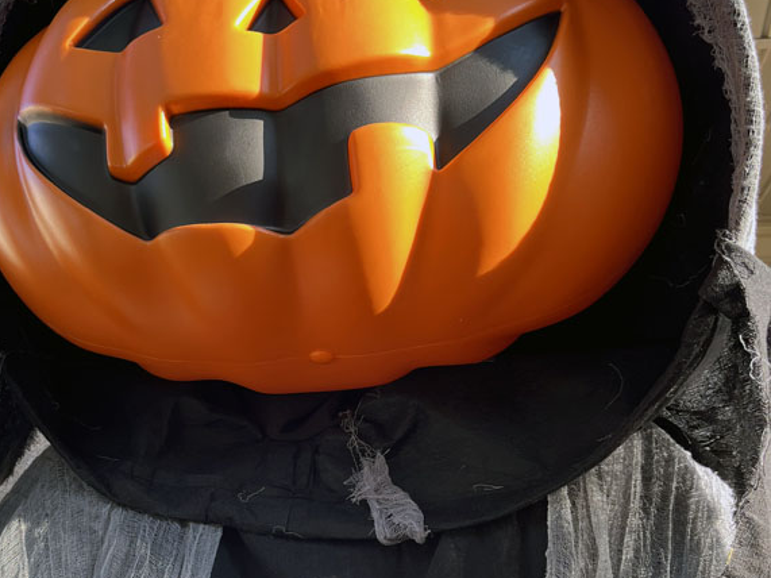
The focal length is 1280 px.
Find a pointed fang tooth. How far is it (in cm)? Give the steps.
Pixel: (388, 201)
Edge pixels: (380, 313), (393, 123)
Apparent size = sqrt((393 - 380)^2 + (313 - 123)^2) = 190 px
True size: about 10.6 cm
Distance = focal length * true size / apparent size = 1280 * 10.6 / 190 = 71.4 cm
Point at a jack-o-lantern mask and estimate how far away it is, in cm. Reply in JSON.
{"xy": [328, 151], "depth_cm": 72.3}
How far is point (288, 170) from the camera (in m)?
0.74
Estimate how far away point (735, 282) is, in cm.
69.4
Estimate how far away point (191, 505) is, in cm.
84.0
